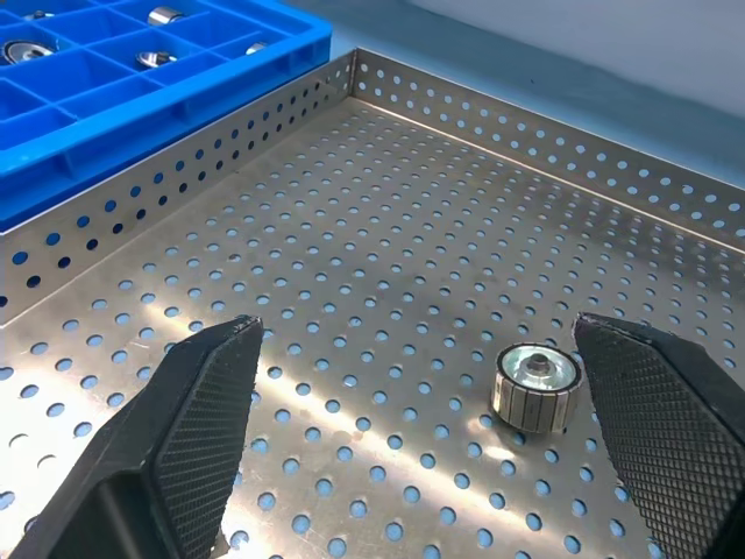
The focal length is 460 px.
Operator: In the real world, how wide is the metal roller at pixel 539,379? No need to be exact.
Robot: Around 4 cm, I'd say.
